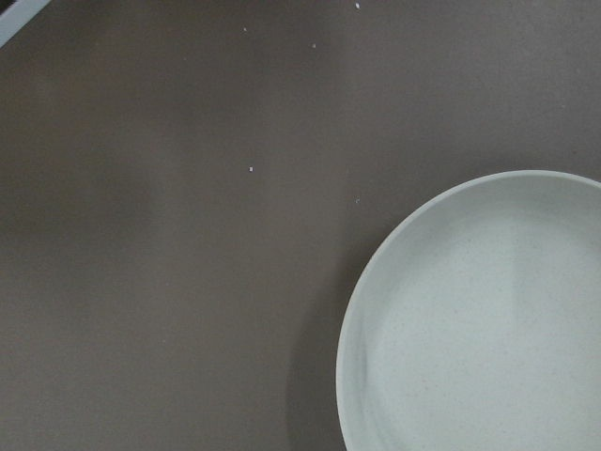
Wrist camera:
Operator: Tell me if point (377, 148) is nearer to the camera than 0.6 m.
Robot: Yep
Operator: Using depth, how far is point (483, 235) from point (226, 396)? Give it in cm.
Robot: It comes to 16.9 cm.
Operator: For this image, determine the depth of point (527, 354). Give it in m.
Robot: It's 0.248 m away.
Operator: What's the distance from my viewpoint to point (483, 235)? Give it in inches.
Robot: About 9.9 in from the camera.
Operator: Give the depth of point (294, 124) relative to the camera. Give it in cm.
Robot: Estimated at 25.0 cm.
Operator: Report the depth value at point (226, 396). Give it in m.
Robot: Roughly 0.236 m from the viewpoint.
